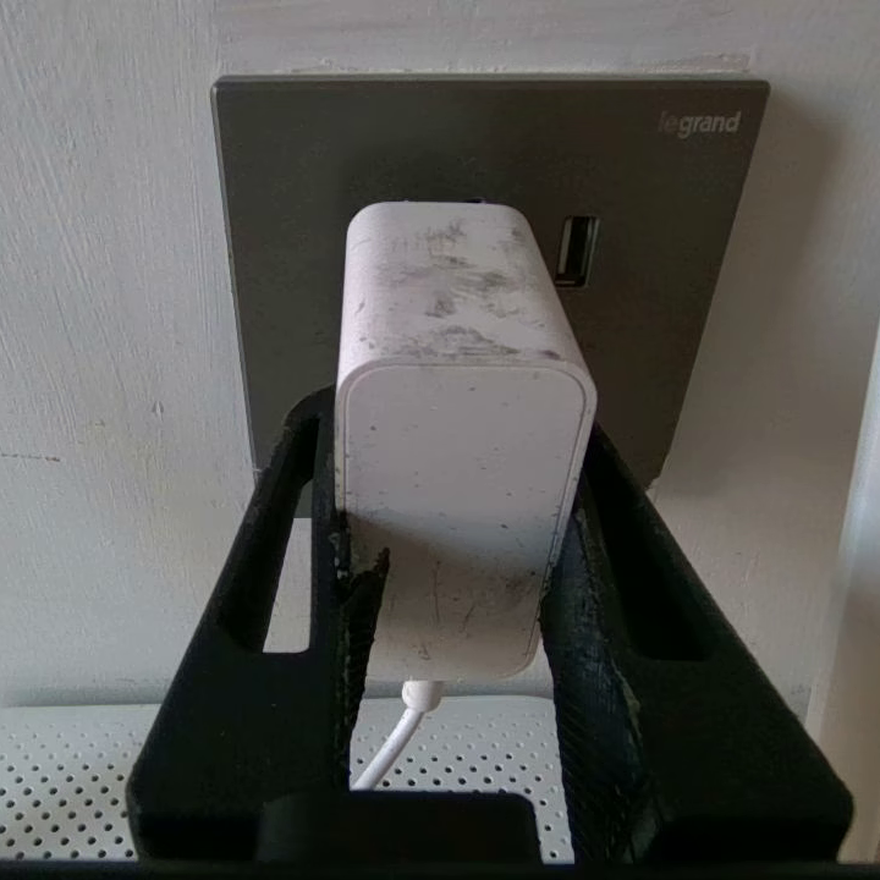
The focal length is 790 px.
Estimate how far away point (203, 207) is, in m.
0.141
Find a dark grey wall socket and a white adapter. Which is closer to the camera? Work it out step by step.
Dark grey wall socket: pixel (320, 185), depth: about 12.9 cm
White adapter: pixel (461, 441), depth: about 9.4 cm
Depths: 9.4 < 12.9
Closer to the camera: white adapter
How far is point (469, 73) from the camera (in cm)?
12.4
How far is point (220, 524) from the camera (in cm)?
18.4
